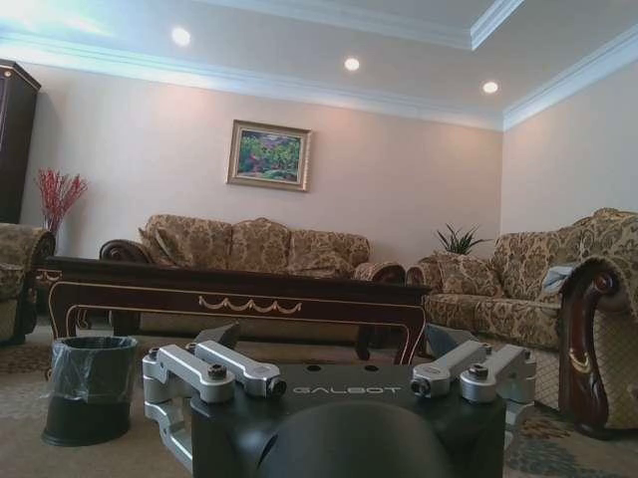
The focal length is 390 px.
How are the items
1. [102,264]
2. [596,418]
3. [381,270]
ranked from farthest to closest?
[381,270] → [102,264] → [596,418]

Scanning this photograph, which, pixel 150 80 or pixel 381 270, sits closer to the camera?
pixel 381 270

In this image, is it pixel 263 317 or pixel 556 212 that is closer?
pixel 263 317

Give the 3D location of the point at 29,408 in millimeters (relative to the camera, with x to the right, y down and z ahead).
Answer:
(-948, 557, 1287)

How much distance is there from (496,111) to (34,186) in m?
4.747

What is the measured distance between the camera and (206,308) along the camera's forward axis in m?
1.700

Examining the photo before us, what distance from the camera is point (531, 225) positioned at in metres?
3.786

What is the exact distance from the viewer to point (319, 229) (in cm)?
392.3

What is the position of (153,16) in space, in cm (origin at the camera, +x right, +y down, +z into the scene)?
(-131.7, -184.5, 315.6)

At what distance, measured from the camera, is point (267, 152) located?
12.782ft

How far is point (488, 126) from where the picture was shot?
14.284 ft

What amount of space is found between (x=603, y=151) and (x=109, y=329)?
13.210 feet

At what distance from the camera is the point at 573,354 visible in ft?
4.833

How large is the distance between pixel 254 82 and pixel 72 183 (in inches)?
77.75

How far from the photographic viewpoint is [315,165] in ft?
13.046

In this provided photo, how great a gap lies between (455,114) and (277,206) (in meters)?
2.237

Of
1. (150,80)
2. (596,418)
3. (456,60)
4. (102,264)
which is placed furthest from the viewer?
(150,80)

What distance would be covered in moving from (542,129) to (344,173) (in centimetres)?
197.7

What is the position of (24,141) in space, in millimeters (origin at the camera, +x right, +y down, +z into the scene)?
(-2569, -887, 3424)

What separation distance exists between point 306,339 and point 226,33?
8.636 ft

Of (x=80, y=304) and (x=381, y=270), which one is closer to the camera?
(x=80, y=304)

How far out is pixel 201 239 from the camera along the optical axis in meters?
3.411

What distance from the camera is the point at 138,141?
3.701 m
